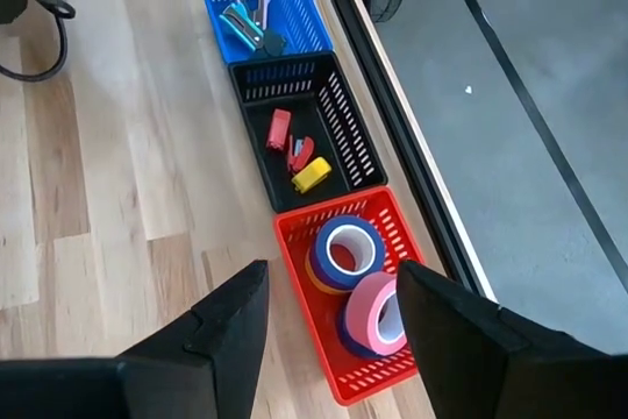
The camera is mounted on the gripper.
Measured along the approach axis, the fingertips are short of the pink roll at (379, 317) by 15.4cm.
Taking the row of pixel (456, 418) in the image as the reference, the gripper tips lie above it.
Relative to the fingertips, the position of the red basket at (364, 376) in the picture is lower.
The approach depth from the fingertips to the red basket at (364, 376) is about 14.3cm.
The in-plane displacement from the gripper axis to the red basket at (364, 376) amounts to 4.2cm to the right and 18.0cm down.
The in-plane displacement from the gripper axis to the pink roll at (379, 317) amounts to 5.2cm to the right and 13.0cm down.
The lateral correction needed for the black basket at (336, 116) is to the right.
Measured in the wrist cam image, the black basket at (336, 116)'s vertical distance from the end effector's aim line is 0.8cm up.
